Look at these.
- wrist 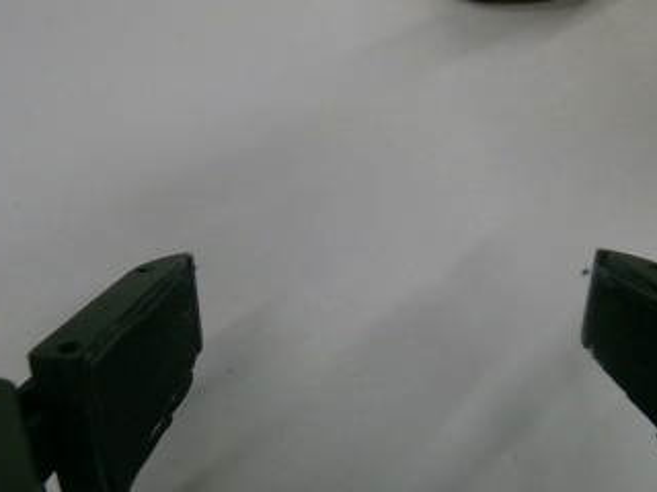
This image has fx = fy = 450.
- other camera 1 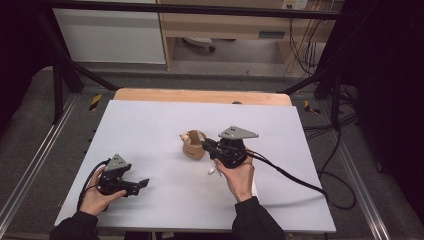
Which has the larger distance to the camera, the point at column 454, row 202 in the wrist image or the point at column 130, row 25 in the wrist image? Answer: Of the point at column 454, row 202 in the wrist image and the point at column 130, row 25 in the wrist image, the more distant from the viewpoint is the point at column 130, row 25 in the wrist image.
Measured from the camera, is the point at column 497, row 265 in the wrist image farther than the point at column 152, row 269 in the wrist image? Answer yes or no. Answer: yes
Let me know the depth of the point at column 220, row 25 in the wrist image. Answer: The depth of the point at column 220, row 25 in the wrist image is 18.6 cm.
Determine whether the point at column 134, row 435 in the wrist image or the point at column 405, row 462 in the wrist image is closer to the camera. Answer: Between the point at column 134, row 435 in the wrist image and the point at column 405, row 462 in the wrist image, the lens is nearest to the point at column 134, row 435 in the wrist image.
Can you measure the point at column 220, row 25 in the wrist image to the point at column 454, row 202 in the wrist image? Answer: Measured point to point, the point at column 220, row 25 in the wrist image and the point at column 454, row 202 in the wrist image are 12.2 cm apart.
